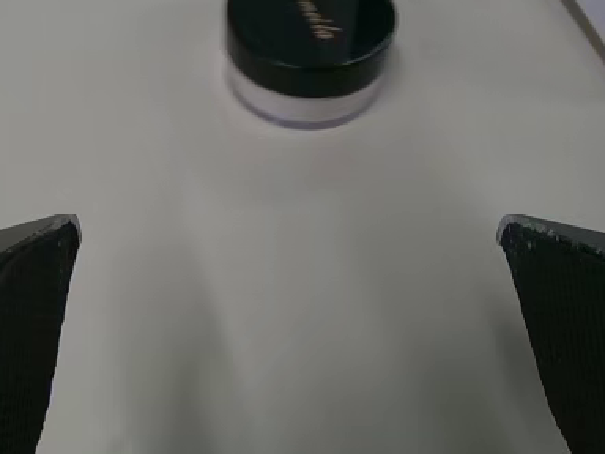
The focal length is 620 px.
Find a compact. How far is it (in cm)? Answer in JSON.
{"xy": [312, 22], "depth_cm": 18.5}
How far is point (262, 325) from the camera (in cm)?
15.6
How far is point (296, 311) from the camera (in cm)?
15.7
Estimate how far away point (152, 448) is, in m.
0.139
